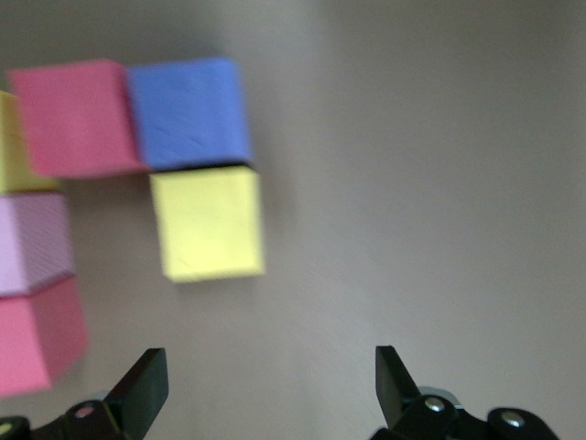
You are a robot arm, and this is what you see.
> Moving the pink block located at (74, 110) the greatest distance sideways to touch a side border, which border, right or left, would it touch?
right
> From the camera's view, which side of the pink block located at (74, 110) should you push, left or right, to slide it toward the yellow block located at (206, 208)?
left
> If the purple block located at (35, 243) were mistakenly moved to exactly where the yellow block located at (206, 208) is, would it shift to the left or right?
right
